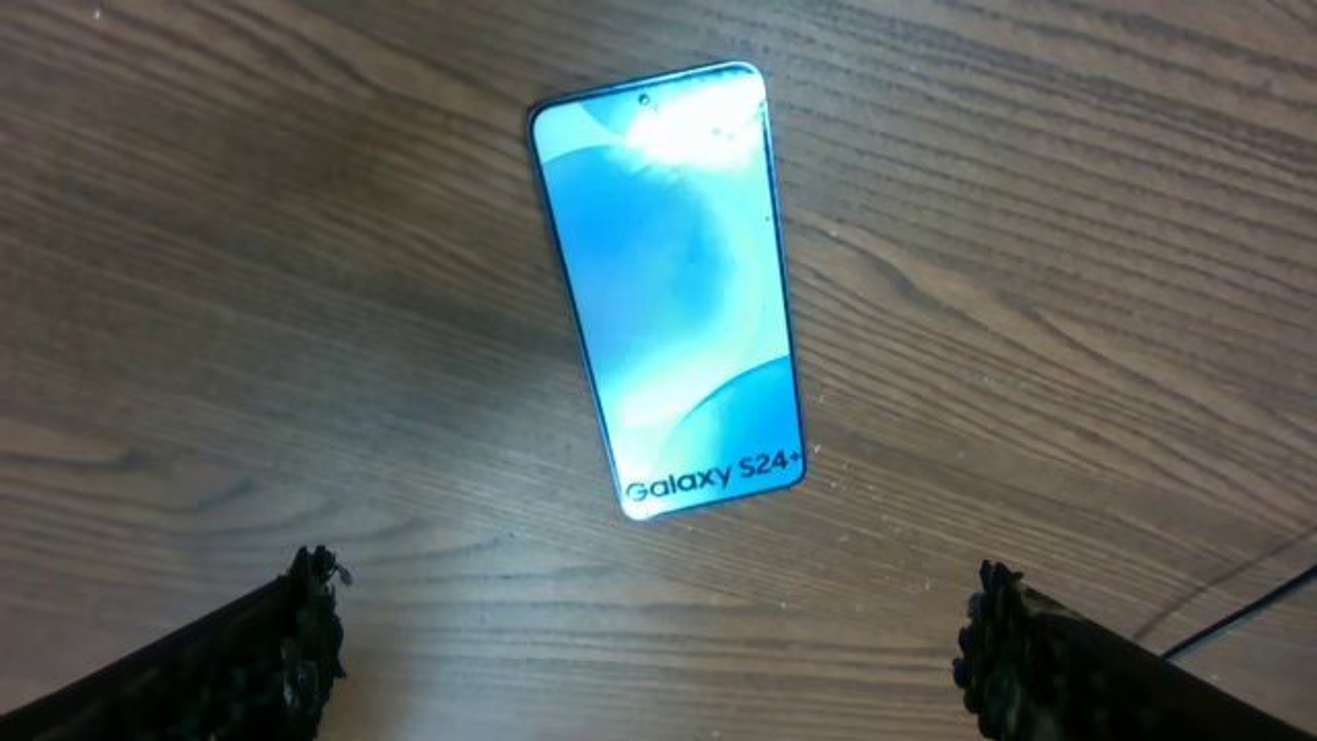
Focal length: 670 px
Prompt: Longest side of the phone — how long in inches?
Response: About 6.1 inches

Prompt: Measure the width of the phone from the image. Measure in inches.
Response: About 2.9 inches

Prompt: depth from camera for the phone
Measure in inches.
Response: About 8.3 inches

